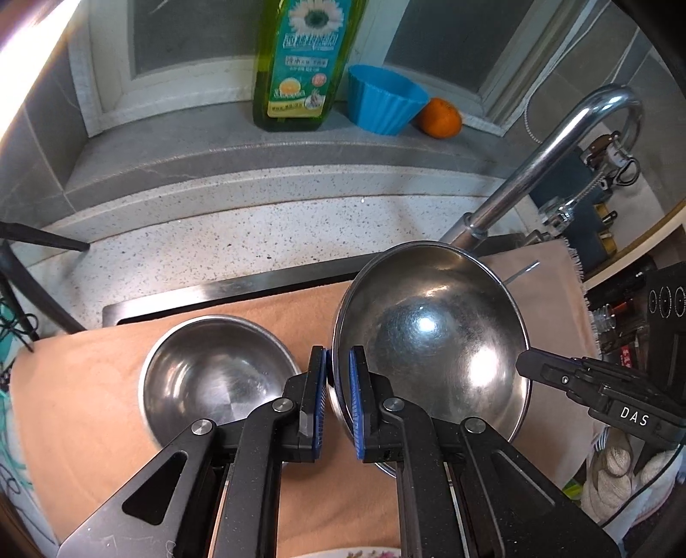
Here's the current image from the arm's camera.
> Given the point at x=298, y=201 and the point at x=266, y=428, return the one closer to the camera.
the point at x=266, y=428
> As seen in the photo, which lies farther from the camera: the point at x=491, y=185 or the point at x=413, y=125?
the point at x=491, y=185
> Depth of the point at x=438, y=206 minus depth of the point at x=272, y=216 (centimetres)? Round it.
about 9 centimetres
